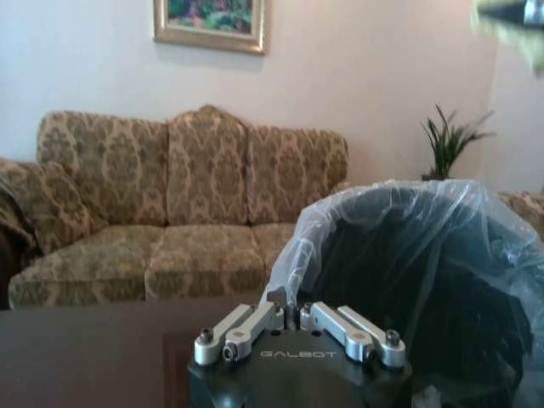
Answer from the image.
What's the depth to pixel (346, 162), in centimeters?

Somewhere near 205.7 cm.

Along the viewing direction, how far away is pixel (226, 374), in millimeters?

It's about 138 mm away.

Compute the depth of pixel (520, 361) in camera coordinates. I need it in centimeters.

21.0 cm from the camera.

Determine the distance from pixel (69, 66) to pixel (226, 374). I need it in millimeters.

Just about 2352 mm.

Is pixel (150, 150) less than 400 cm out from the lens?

Yes

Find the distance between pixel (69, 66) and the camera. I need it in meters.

I'd say 1.882 m.

